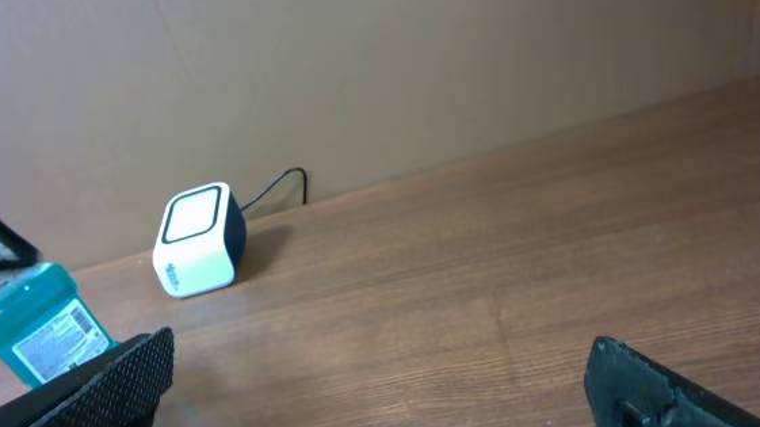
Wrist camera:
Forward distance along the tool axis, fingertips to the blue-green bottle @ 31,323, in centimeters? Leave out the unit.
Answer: 19.8
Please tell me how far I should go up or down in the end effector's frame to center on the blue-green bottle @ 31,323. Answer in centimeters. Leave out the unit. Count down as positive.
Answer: 16.4
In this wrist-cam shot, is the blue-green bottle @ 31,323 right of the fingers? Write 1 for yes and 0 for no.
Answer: 0
